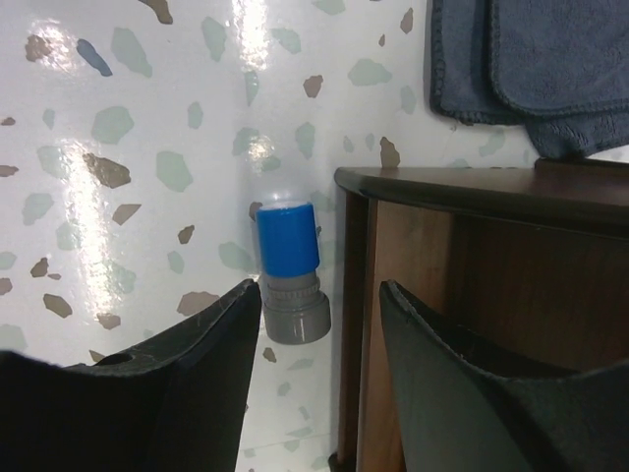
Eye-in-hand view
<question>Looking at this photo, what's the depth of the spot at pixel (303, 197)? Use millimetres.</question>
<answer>roughly 196 mm</answer>
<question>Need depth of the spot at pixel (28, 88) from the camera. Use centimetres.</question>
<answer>roughly 15.5 cm</answer>
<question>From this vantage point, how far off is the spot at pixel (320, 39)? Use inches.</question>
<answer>roughly 7.0 in</answer>
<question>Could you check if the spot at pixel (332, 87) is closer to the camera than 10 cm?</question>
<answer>no</answer>
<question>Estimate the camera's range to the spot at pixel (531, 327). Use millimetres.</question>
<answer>roughly 133 mm</answer>
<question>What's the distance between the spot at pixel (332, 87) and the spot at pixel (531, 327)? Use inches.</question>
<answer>roughly 5.3 in</answer>
